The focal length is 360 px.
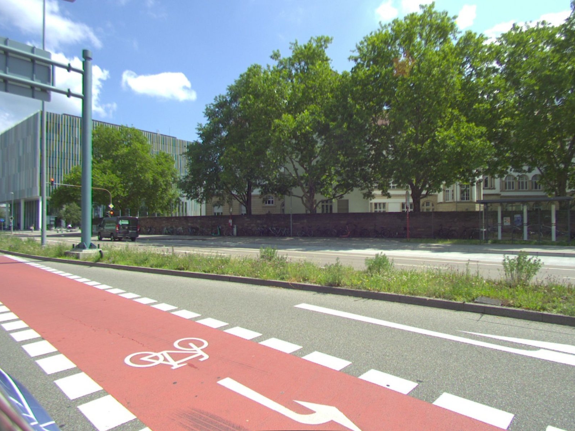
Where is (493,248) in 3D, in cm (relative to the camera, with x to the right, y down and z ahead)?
(1067, 166, 1815)

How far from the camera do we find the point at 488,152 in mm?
20859

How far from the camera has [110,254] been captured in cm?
1235

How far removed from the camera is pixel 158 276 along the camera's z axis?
9.41 m

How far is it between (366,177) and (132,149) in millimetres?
33509

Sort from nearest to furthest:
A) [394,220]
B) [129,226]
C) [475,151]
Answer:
[475,151]
[394,220]
[129,226]

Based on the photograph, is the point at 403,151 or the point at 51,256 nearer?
the point at 51,256

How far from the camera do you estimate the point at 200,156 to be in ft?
116

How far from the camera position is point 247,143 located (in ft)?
108

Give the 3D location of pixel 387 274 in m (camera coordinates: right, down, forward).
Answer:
(2.24, 1.28, 7.92)

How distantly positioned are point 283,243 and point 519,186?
2182 inches

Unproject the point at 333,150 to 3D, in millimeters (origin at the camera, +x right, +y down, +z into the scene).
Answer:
(3478, -4754, 26951)

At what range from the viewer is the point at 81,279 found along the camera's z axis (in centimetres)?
926

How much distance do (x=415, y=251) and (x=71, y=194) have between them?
154ft

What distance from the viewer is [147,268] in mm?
10114

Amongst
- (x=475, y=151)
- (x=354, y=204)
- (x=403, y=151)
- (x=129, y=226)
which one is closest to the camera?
(x=475, y=151)

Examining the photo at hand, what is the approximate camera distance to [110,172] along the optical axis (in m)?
49.2

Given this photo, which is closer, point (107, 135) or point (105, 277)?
point (105, 277)

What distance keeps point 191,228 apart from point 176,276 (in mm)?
33462

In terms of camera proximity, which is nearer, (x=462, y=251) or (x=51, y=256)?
(x=51, y=256)

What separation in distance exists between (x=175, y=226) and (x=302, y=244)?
23.9 metres

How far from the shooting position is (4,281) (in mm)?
9167

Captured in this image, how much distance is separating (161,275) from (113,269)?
2201 millimetres
